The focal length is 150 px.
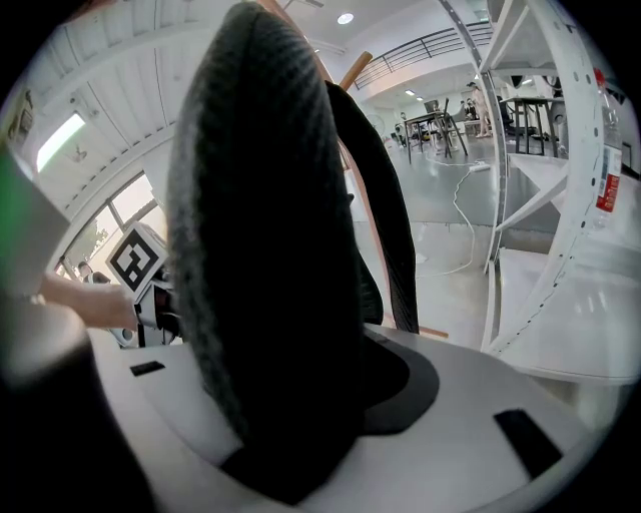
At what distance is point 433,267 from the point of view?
849 mm

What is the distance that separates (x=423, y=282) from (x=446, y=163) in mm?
1830

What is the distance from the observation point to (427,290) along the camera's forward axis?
2.488 feet

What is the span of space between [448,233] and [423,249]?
0.214m

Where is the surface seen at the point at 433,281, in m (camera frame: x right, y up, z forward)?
(0.685, -0.190, 0.779)

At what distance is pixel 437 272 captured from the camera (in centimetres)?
80.5

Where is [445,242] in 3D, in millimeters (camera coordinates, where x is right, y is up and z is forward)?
(765, 42, 767)

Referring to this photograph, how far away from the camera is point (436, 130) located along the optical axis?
2.063 meters

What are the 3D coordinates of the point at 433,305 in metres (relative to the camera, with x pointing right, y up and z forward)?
(0.608, -0.299, 0.673)

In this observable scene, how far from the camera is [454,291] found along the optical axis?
657mm

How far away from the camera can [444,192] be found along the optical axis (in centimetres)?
97.8

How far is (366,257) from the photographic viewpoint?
1233 millimetres

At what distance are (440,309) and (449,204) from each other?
27.80 inches

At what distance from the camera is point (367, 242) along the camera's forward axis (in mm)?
1279

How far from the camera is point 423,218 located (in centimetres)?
85.3

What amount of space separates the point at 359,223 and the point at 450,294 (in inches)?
32.81
